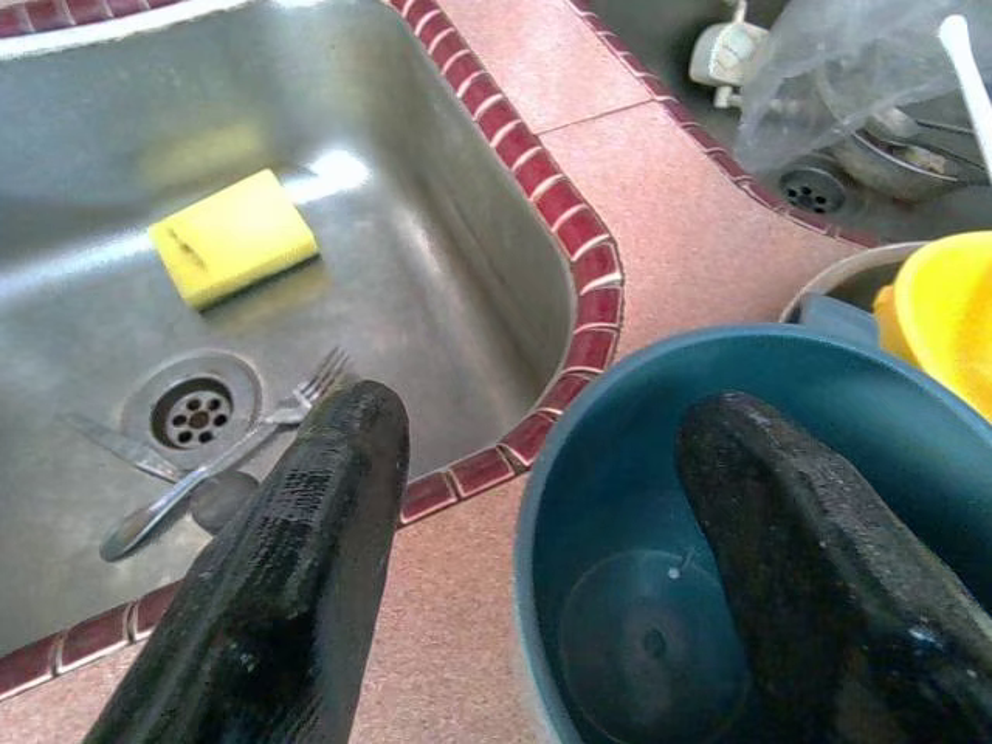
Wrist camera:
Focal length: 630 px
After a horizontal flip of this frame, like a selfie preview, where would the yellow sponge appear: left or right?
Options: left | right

right

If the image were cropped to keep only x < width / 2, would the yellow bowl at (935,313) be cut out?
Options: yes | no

yes

